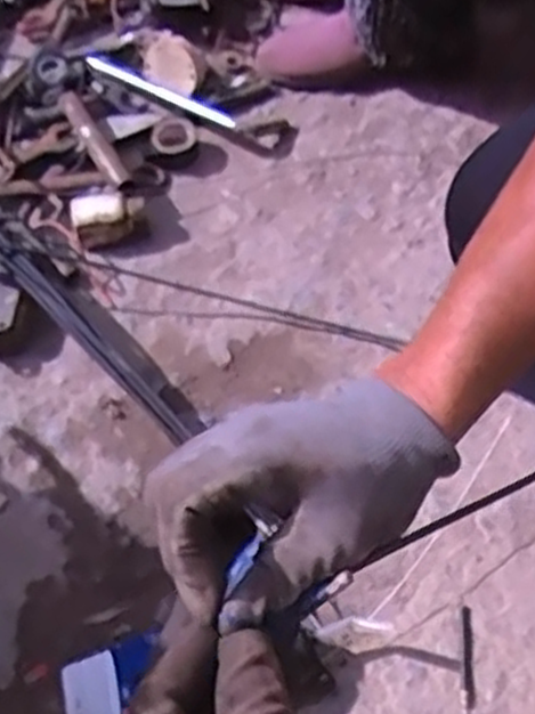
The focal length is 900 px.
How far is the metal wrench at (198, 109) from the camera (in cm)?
100.2
